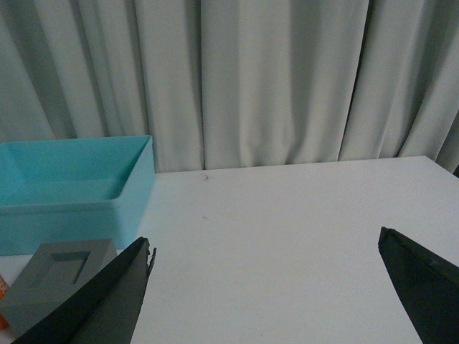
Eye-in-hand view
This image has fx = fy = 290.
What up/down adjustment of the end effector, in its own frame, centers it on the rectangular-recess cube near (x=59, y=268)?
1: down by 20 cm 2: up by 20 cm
1
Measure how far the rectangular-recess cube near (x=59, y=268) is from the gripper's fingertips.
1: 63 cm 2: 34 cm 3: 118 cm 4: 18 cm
2
